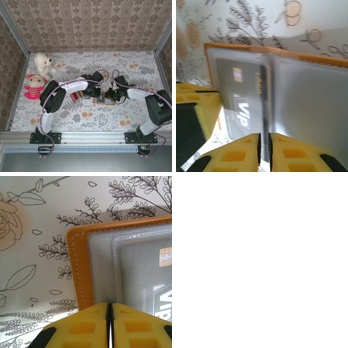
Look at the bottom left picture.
<question>To line the hand up with the dark credit card at (157,277), how far left or right, and how far up or down (m)? Answer in a sentence.</question>
<answer>For a straight-on approach to the dark credit card at (157,277), shift the end effector 0.028 meters right and 0.019 meters up.</answer>
<question>Looking at this photo, what's the depth of the dark credit card at (157,277) (m)? Answer in a sentence.</question>
<answer>The camera is separated from the dark credit card at (157,277) by 0.091 meters.</answer>
